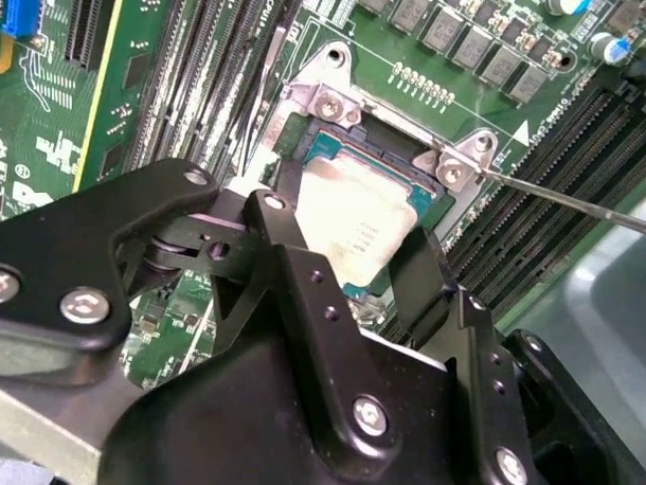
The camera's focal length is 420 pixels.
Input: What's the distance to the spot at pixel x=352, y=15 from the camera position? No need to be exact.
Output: Approximately 0.12 meters
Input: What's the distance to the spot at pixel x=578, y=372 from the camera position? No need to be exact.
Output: Approximately 0.15 meters
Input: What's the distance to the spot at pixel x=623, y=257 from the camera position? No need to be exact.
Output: Approximately 0.15 meters
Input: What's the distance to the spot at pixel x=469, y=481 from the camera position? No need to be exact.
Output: Approximately 0.07 meters
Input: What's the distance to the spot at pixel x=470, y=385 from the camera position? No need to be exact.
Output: Approximately 0.08 meters
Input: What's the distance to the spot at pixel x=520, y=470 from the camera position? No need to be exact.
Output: Approximately 0.07 meters
